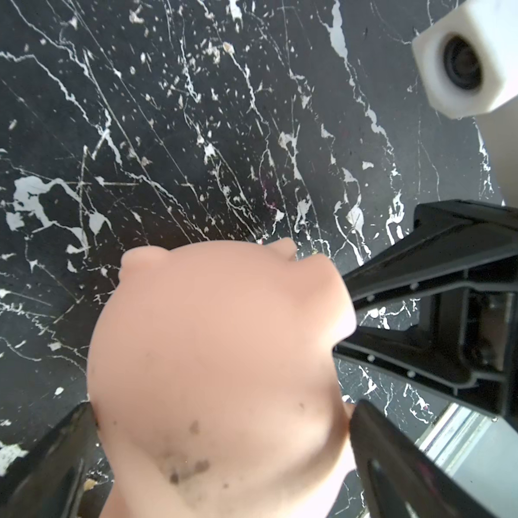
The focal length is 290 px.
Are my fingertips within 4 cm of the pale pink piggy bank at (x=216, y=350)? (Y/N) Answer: Y
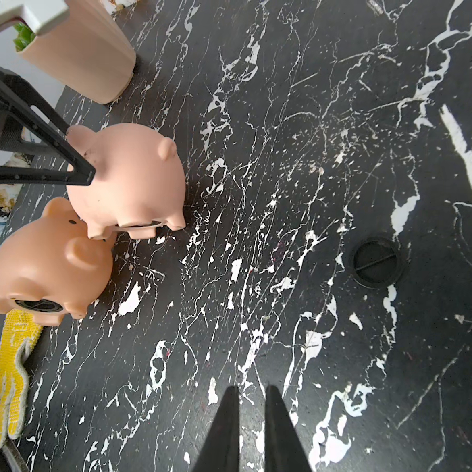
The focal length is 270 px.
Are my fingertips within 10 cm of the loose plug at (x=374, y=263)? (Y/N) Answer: N
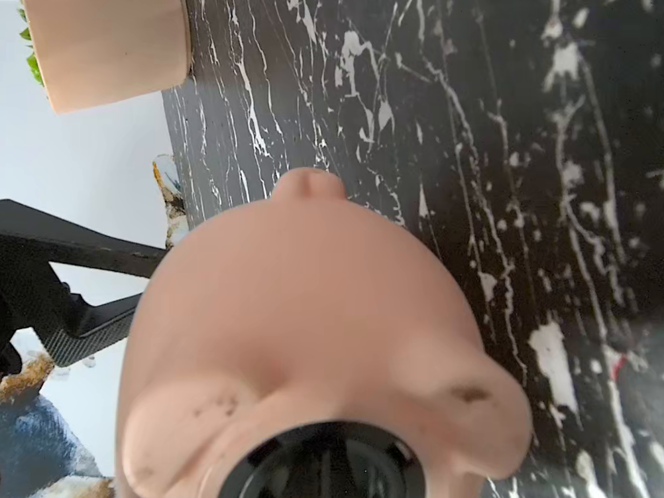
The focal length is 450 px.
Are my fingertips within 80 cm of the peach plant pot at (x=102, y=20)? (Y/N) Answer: Y
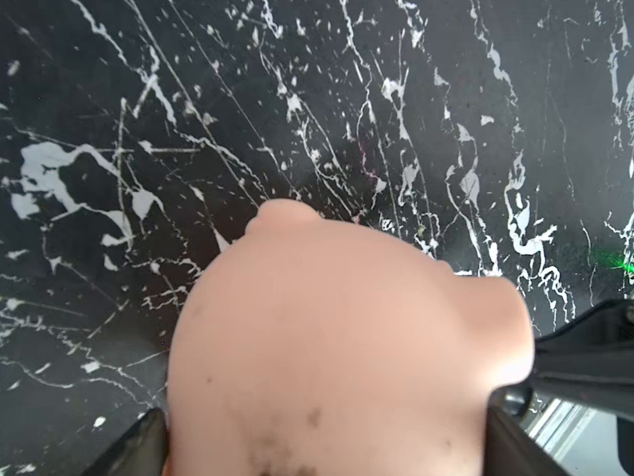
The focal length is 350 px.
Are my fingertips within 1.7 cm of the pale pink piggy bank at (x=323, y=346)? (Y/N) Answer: N
